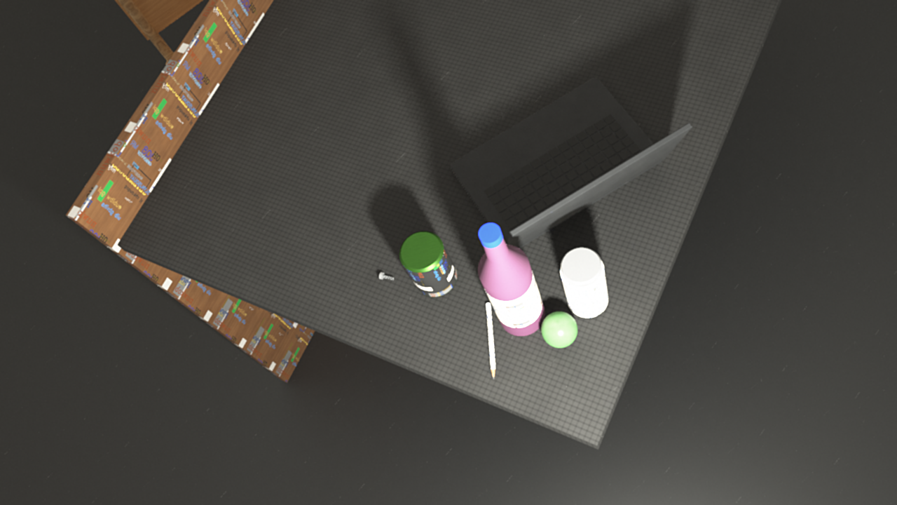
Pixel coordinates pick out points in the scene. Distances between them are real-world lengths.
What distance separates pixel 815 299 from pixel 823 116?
552 mm

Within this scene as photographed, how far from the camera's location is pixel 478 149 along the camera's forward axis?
157.1 cm

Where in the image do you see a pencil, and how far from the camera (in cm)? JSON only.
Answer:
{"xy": [490, 339], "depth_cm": 141.5}

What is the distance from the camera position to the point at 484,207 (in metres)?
1.517

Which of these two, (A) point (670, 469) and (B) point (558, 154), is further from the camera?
(A) point (670, 469)

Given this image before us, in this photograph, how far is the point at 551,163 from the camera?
1.525m

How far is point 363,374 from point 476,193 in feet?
3.315

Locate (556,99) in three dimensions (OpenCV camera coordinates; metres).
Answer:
(0.196, -0.276, 1.580)

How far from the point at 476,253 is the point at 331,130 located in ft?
1.324

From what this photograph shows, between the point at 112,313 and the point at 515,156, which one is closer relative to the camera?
the point at 515,156

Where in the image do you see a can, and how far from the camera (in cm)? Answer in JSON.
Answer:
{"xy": [428, 263], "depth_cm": 138.3}

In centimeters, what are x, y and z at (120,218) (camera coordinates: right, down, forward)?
(-62.4, -6.5, 166.0)

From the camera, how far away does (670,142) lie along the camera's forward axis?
51.99 inches

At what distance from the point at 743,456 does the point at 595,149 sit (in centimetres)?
99.1

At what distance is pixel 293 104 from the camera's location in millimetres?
1725

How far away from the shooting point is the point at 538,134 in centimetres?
155.7

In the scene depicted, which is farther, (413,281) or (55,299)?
(55,299)

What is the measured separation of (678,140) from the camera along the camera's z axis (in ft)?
4.451

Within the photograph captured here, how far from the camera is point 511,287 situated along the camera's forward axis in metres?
1.245
